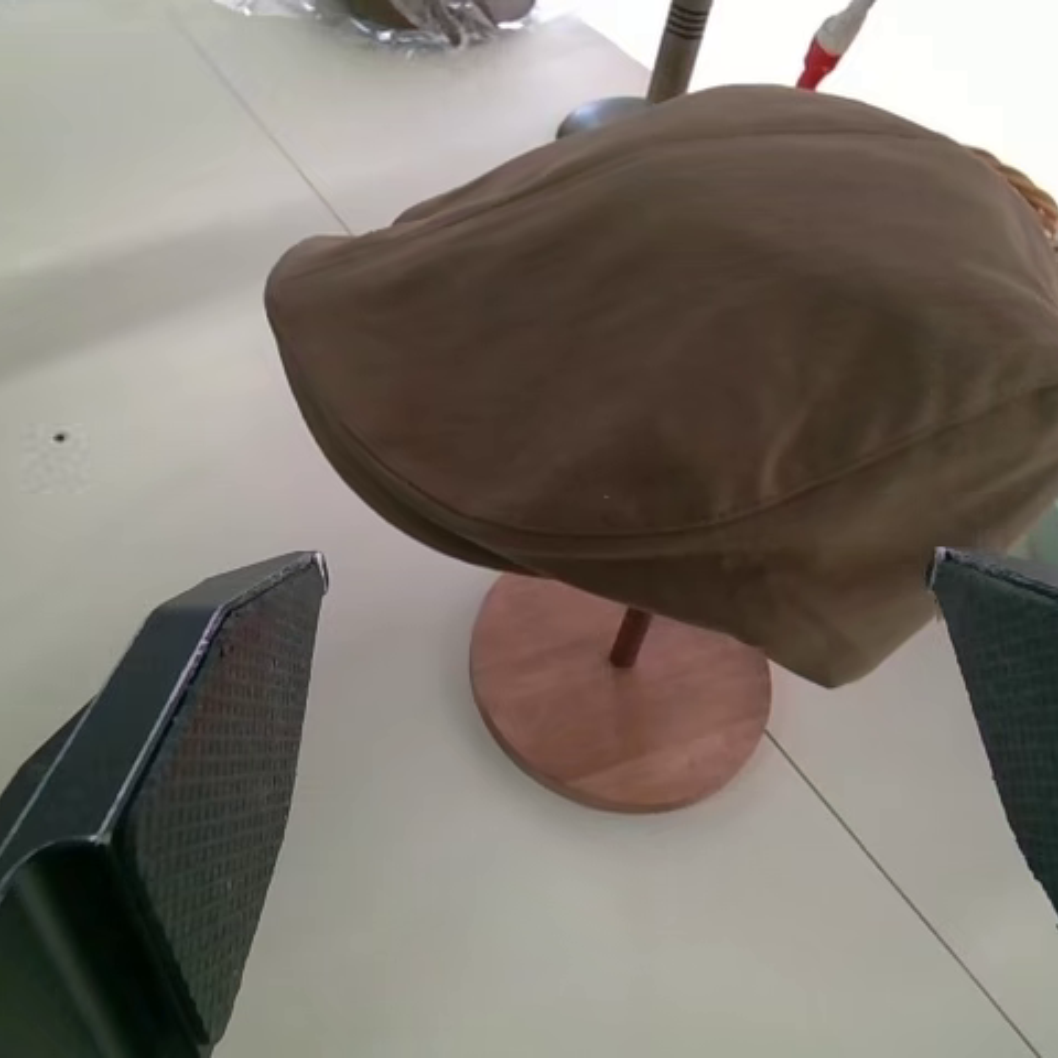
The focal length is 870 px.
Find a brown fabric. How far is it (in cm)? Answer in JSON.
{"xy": [737, 351], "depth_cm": 18.8}
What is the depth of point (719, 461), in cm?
18.5
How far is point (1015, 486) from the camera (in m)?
0.194
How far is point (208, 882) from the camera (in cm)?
7.0
